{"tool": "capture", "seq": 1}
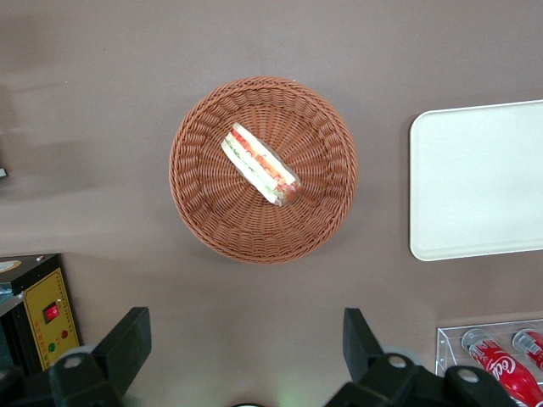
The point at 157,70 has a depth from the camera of 52.5 cm.
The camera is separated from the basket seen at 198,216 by 54.3 cm.
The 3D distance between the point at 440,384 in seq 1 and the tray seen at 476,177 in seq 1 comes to 57.3 cm.
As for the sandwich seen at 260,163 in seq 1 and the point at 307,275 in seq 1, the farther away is the point at 307,275 in seq 1.
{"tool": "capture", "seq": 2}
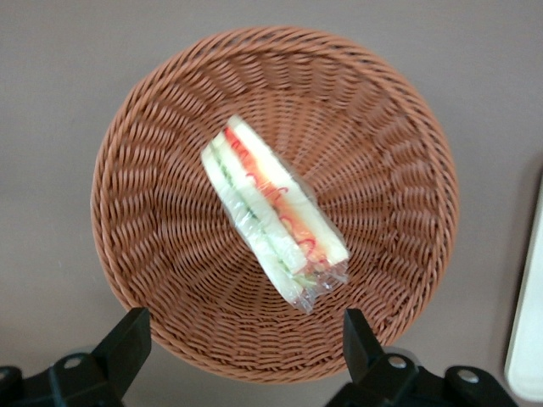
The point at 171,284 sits 31.0 cm from the camera.
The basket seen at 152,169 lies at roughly 28.8 cm from the camera.
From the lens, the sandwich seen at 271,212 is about 21.5 cm away.
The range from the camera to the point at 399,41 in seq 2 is 28.7 cm.
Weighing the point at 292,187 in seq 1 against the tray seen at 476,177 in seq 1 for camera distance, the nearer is the point at 292,187 in seq 1.
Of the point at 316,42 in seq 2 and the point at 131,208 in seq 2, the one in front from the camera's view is the point at 316,42 in seq 2.
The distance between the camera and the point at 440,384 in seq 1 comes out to 9.9 cm.
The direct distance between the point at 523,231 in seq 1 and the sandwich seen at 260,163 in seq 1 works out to 50.6 cm.
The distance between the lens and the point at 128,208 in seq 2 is 27.9 cm.
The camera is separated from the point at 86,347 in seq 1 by 63.9 cm.
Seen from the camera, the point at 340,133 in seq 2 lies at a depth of 28.8 cm.
